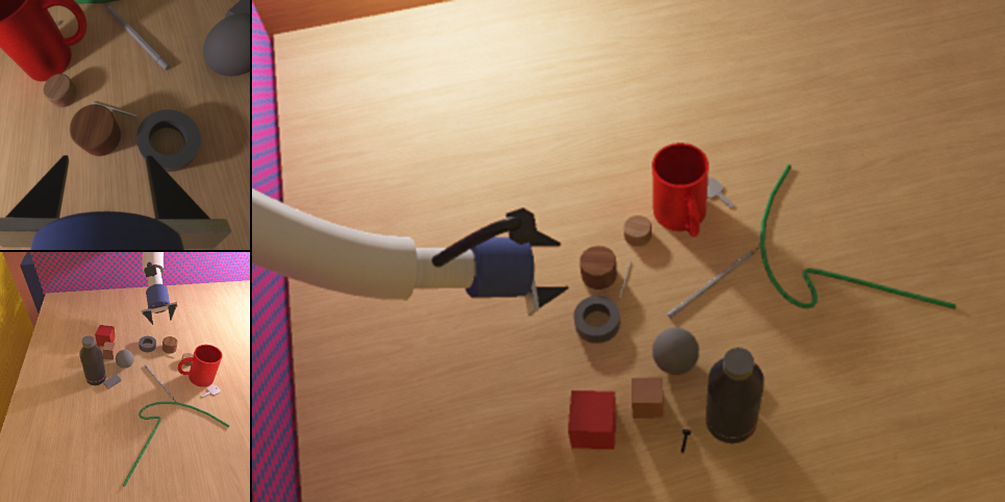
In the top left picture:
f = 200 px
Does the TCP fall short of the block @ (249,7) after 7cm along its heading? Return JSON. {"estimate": true}
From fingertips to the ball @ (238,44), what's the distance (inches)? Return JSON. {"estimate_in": 5.5}
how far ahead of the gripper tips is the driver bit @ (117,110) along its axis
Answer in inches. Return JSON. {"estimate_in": 3.5}
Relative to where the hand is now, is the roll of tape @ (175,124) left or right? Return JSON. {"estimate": "right"}
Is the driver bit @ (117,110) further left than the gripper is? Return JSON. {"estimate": false}
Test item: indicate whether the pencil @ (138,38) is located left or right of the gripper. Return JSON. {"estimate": "right"}
